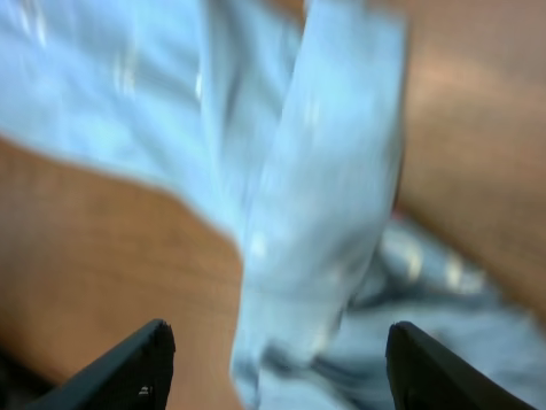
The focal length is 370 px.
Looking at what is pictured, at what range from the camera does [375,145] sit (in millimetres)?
206

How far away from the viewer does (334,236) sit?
0.700 feet

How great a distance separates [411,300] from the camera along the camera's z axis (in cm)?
21.2

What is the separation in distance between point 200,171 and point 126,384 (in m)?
0.207

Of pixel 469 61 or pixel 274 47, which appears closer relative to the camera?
pixel 469 61

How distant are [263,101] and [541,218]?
0.559 feet

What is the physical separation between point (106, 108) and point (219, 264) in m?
0.149

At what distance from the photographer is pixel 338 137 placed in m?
0.209

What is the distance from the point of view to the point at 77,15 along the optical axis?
28.3 cm

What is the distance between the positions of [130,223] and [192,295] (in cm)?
7.8

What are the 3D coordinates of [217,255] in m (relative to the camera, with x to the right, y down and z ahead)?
(-0.041, 0.038, 0.278)

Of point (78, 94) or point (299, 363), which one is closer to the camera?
point (299, 363)

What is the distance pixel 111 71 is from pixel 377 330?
260 mm

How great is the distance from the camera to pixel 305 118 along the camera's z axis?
0.214 meters

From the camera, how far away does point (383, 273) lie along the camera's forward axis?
0.708ft

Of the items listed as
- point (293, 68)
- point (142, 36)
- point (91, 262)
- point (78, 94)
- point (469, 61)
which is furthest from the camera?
point (91, 262)

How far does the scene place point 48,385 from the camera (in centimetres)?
37.1

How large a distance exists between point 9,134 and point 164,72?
0.599 ft

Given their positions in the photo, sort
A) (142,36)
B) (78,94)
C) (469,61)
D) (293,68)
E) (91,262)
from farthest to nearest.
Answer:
(91,262), (78,94), (142,36), (293,68), (469,61)

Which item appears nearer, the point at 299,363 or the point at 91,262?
the point at 299,363

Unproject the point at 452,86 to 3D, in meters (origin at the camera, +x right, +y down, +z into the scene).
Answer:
(0.097, -0.064, 0.199)

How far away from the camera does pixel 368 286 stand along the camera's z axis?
0.705ft

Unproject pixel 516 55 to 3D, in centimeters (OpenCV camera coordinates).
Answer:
(12.4, -7.6, 18.5)
